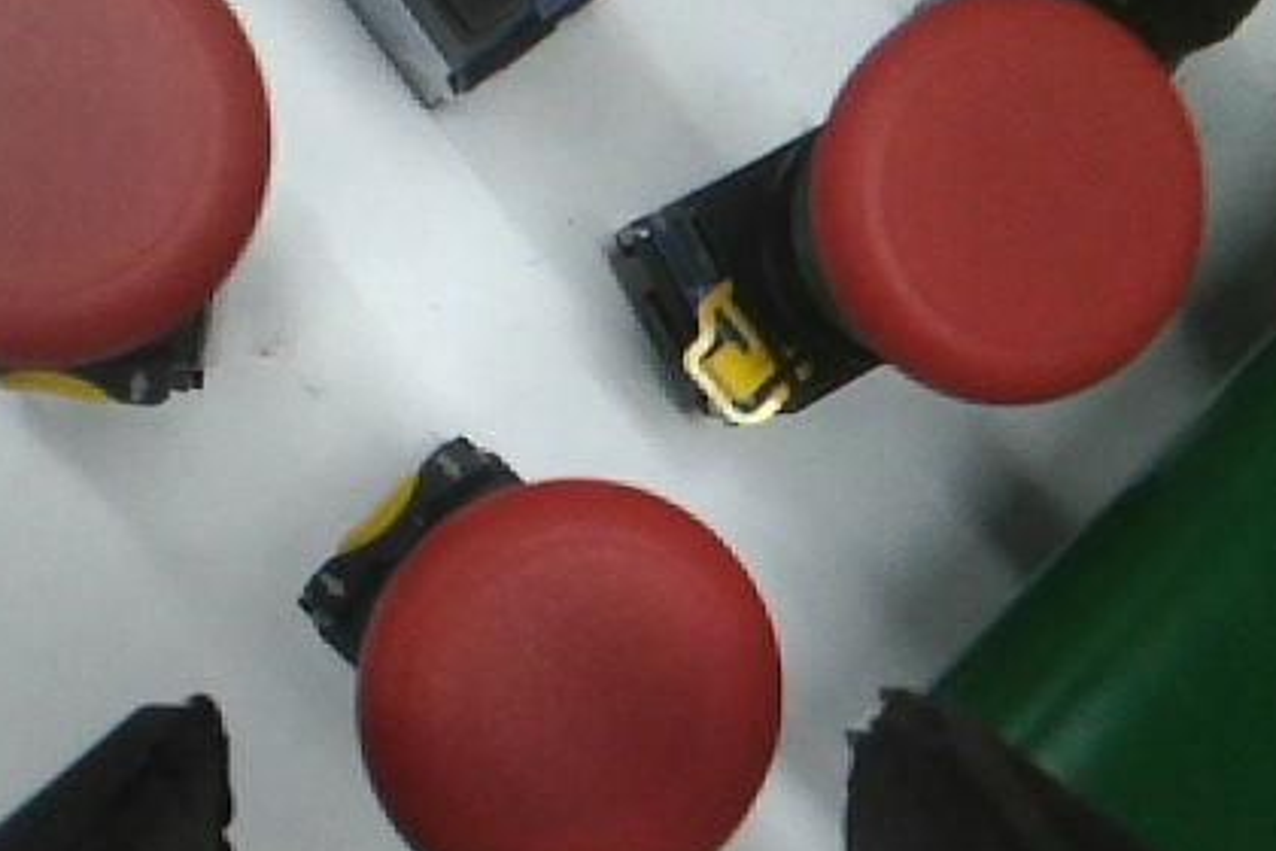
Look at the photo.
What depth would a depth sensor at the camera report for the red button (m)?
0.129m
What's the red button's width (m)?
0.037m
